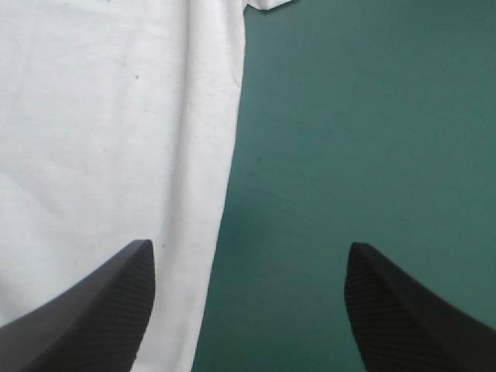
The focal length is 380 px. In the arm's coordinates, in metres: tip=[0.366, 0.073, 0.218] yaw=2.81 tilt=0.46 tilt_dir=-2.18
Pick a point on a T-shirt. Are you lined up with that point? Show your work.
T-shirt: pixel (121, 89)
Where the gripper would land: (220, 231)
Offset right in the image ≈ -0.067 m
Offset up in the image ≈ 0.093 m
Image right, in the arm's axes = (cos(yaw), sin(yaw)) = (cos(2.81), sin(2.81)) = (-0.946, 0.326)
Image up, in the arm's axes = (-sin(yaw), cos(yaw)) = (-0.326, -0.946)
Move = offset right × image right + offset up × image up = -0.067 × (-0.946, 0.326) + 0.093 × (-0.326, -0.946) = (0.033, -0.110) m
Goal = tip + move = (0.366, 0.073) + (0.033, -0.110) = (0.399, -0.037) m
Length of the move = √(0.033² + (-0.110)²) = 0.115 m
Lined up (within 0.02 m)? 0.115 ≥ 0.02, so no
